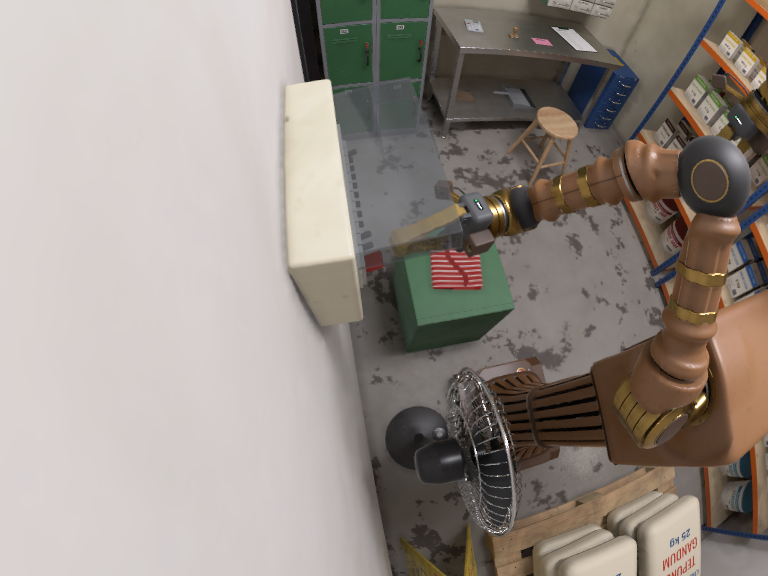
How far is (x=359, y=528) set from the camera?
1.862 feet

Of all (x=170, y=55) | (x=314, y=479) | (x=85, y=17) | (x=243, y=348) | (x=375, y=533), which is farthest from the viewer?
(x=375, y=533)

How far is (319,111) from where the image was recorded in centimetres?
45.2

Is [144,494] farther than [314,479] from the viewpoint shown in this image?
No

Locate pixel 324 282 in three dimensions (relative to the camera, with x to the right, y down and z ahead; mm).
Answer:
(-70, -6, 416)

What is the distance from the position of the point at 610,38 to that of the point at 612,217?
5.094 ft

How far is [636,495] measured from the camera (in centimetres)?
138.3

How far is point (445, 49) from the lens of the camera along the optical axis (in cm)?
215.8

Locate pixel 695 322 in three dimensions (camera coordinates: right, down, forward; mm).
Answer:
(355, 39, 298)

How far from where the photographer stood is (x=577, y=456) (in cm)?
161.4

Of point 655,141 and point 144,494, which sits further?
point 655,141

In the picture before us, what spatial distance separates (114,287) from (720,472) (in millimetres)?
2956

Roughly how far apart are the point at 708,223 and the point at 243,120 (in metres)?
0.448

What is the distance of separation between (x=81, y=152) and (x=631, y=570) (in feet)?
6.119

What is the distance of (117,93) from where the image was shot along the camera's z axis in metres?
0.083

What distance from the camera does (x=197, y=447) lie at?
115 mm

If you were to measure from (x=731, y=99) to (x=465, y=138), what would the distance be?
78.32 inches

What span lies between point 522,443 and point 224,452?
1.304 m

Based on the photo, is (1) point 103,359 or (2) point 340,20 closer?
(1) point 103,359

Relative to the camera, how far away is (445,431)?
1664 mm

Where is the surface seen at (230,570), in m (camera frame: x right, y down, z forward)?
(-0.063, 0.115, 0.104)

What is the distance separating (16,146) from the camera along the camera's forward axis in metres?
0.044

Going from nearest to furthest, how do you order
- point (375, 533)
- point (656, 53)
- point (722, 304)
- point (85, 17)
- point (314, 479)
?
point (85, 17)
point (314, 479)
point (375, 533)
point (722, 304)
point (656, 53)
